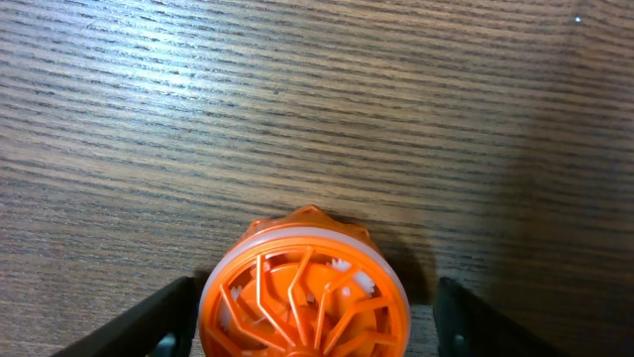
From where this photo was taken, how far away is the point at column 359, row 210? -> Approximately 96 mm.
From where this photo was taken, how far away is the point at column 482, row 87? -> Approximately 89 mm.
From where this photo was taken, how far away is the point at column 470, row 227? -> Approximately 96 mm.
From where this photo was taken, how far away is the point at column 474, row 326? -> Approximately 72 mm.
